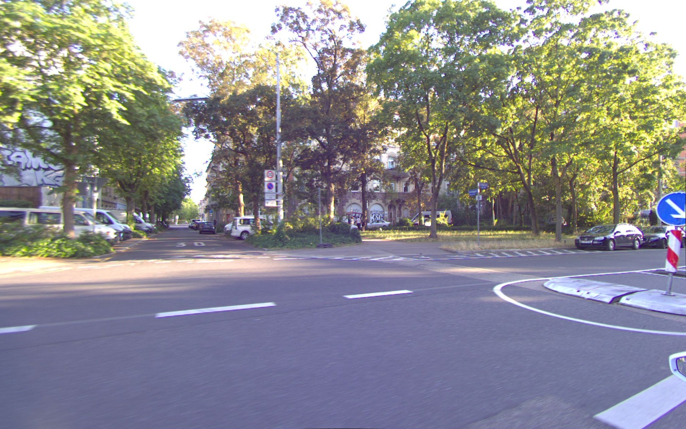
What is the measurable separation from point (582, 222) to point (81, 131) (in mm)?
40646

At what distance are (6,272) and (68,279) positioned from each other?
3.88m

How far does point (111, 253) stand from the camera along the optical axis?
1589cm

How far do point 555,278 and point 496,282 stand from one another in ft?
6.30

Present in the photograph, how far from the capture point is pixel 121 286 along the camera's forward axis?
26.0 ft

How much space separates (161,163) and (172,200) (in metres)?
31.9

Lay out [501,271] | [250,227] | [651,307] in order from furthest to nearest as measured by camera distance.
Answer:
[250,227], [501,271], [651,307]

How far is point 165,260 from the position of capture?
1322 centimetres

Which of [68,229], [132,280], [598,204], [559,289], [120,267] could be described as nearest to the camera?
[559,289]

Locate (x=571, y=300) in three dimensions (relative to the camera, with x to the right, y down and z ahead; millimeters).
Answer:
(4308, 1523, 6709)

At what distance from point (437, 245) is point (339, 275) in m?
11.3

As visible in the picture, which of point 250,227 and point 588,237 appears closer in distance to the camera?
point 588,237

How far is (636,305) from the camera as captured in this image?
613cm

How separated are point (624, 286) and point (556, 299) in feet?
9.67

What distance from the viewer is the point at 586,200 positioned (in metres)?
32.0

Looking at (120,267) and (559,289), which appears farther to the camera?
(120,267)

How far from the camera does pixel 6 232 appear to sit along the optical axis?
1355cm

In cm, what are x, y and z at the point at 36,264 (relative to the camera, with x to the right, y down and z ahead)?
(-1099, 162, 1251)

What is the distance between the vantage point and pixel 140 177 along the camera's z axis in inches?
1209

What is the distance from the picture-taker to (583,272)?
10.2m

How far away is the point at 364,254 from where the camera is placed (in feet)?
52.8

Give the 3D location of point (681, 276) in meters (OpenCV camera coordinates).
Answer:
(9.30, 1.58, 9.73)

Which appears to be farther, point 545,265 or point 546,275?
point 545,265
